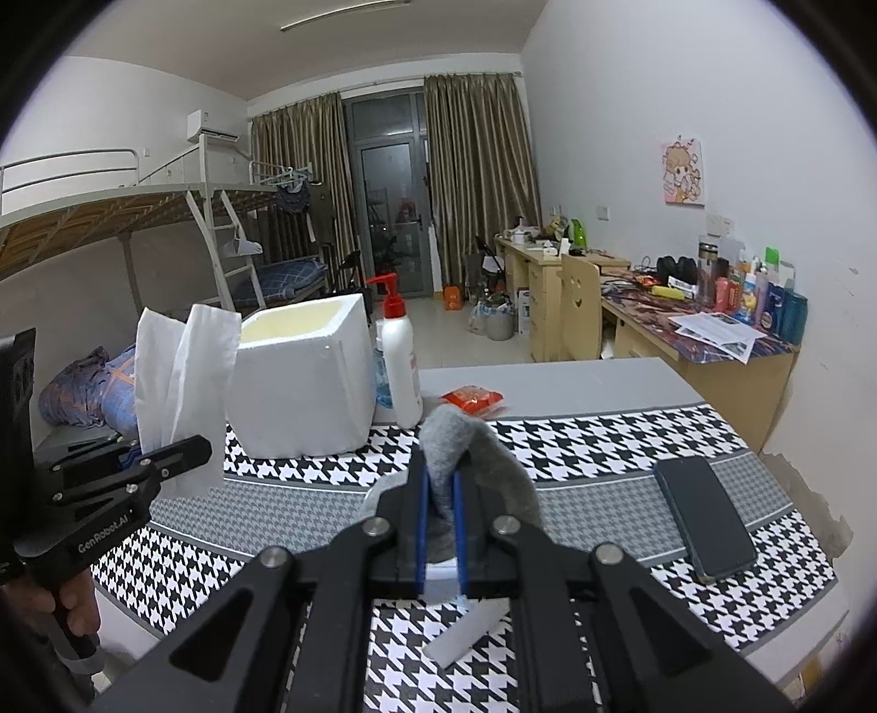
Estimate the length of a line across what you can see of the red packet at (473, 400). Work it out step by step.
True size ≈ 7.7 cm
Edge pixels: (446, 393), (499, 407)
Size in pixels = √((499 - 446)² + (407 - 393)²) = 55 px
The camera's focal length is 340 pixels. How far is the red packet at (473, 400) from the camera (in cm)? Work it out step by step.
Distance = focal length · true size / size in pixels = 340 · 7.7 / 55 = 47.6 cm
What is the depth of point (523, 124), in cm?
292.8
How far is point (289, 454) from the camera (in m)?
0.395
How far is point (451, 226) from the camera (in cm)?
347.8
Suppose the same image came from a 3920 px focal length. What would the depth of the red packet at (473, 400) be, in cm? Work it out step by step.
Distance = focal length · true size / size in pixels = 3920 · 7.7 / 55 = 548.8 cm
